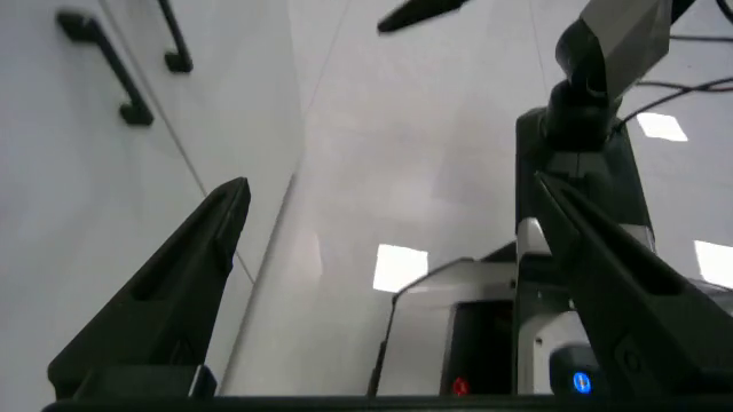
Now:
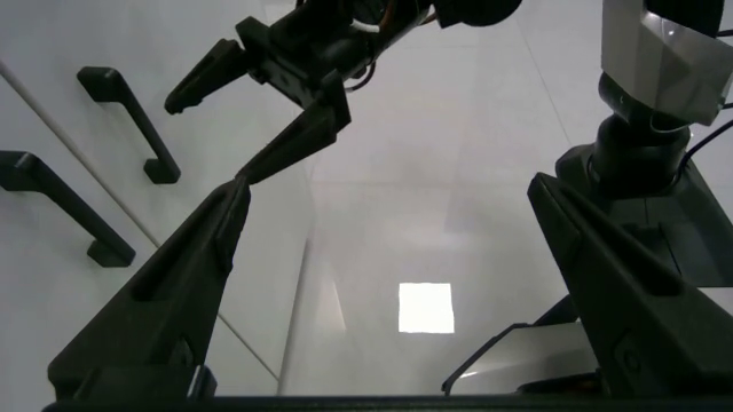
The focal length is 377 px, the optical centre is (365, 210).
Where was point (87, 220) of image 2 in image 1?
[125, 80]
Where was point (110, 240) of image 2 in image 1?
[139, 102]
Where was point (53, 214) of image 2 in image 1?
[98, 72]
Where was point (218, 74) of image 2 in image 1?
out of view
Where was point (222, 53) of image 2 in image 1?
out of view
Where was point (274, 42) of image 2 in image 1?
out of view
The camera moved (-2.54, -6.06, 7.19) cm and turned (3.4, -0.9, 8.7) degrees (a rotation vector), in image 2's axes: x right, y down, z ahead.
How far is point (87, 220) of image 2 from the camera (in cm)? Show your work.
In image 1: (125, 80)
Lens distortion: small
With the camera's turn undone = (125, 80) rotated by (-3.4, 0.9, -8.7) degrees = (122, 142)
Disparity in y = 142 − 220 = -78 px
Pixels from centre = 142 − 210 = -68 px
Depth = (focal length × move down − pixels from centre × move ahead) / disparity = (377 × (-6.06) − (-68) × 7.19) / (-78) = (-2284.62 − (-488.92)) / (-78) = -1795.7 / (-78) = 23.0 cm
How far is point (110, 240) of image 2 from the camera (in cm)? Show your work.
In image 1: (139, 102)
Lens distortion: small
With the camera's turn undone = (139, 102) rotated by (-3.4, 0.9, -8.7) degrees = (138, 161)
Disparity in y = 161 − 240 = -79 px
Pixels from centre = 161 − 210 = -49 px
Depth = (focal length × move down − pixels from centre × move ahead) / disparity = (377 × (-6.06) − (-49) × 7.19) / (-79) = (-2284.62 − (-352.31)) / (-79) = -1932.31 / (-79) = 24.5 cm
